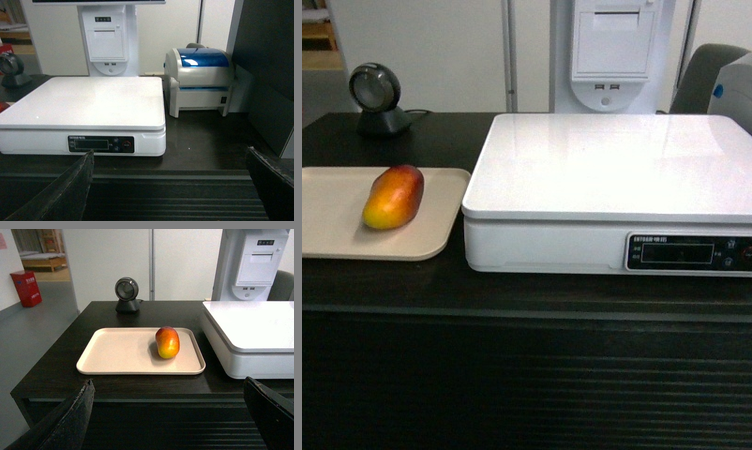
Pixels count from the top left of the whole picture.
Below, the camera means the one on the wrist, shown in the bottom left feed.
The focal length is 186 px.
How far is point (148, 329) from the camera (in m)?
0.601
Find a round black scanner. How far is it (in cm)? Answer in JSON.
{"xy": [126, 294], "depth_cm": 72.7}
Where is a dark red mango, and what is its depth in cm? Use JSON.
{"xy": [167, 342], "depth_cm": 44.9}
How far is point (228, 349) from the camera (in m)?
0.377
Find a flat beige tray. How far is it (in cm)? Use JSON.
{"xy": [124, 353], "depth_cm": 49.5}
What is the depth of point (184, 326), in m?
0.636
